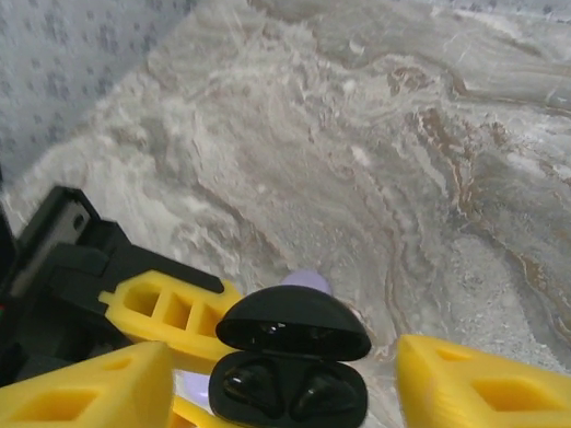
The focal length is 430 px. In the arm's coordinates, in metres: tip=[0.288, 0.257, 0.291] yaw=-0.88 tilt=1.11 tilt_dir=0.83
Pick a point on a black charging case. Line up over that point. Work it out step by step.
Black charging case: pixel (290, 415)
Spot straight below the gripper: (318, 392)
Offset right in the image ≈ -0.009 m
Offset up in the image ≈ -0.005 m
Image right, in the arm's axes = (cos(yaw), sin(yaw)) = (cos(-0.88), sin(-0.88)) = (0.637, -0.771)
Image up, in the arm's axes = (-sin(yaw), cos(yaw)) = (0.771, 0.637)
Move = offset right * image right + offset up * image up = -0.009 * (0.637, -0.771) + (-0.005) * (0.771, 0.637) = (-0.010, 0.004) m
Target = tip + move = (0.288, 0.257) + (-0.010, 0.004) = (0.278, 0.261) m
Distance to move = sqrt((-0.010)^2 + 0.004^2) = 0.011 m
Lined up to begin with (within 0.02 m)? 0.011 < 0.02, so yes
